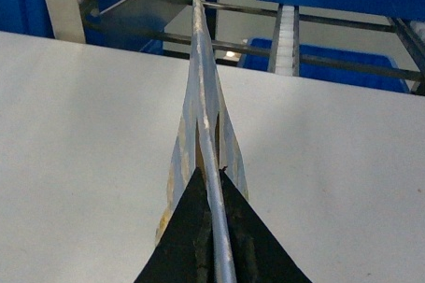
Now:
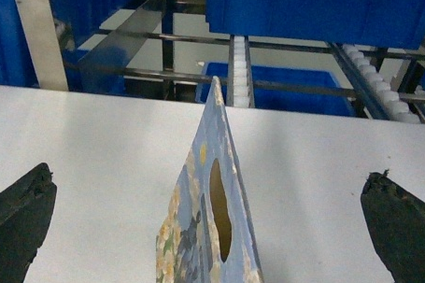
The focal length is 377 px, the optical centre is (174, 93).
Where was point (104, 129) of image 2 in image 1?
[117, 87]
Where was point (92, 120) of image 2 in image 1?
[105, 75]
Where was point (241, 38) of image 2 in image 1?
[290, 8]
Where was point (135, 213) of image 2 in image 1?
[138, 184]
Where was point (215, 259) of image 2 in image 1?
hidden
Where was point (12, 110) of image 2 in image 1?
[21, 60]
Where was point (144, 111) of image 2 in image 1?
[165, 71]
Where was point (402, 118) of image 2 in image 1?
out of view
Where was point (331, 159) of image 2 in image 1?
[390, 144]
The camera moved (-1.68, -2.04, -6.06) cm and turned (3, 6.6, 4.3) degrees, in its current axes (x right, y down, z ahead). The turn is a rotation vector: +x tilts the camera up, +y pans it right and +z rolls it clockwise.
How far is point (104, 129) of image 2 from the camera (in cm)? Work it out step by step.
Same point in image 1: (117, 87)
Lens distortion: small
Without the rotation = (117, 87) rotated by (-3, -6.6, -4.3) degrees = (72, 113)
Parallax in x = 72 - 104 = -32 px
Pixels from centre = 72 - 174 = -102 px
Depth = (focal length × move right - pixels from centre × move ahead) / parallax = (377 × (-1.68) - (-102) × (-6.06)) / (-32) = (-633.36 - 618.12) / (-32) = -1251.48 / (-32) = 39.1 cm
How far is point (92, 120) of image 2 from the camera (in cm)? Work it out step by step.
Same point in image 1: (105, 75)
Lens distortion: small
Without the rotation = (105, 75) rotated by (-3, -6.6, -4.3) degrees = (59, 102)
Parallax in x = 59 - 92 = -33 px
Pixels from centre = 59 - 174 = -115 px
Depth = (focal length × move right - pixels from centre × move ahead) / parallax = (377 × (-1.68) - (-115) × (-6.06)) / (-33) = (-633.36 - 696.9) / (-33) = -1330.26 / (-33) = 40.3 cm
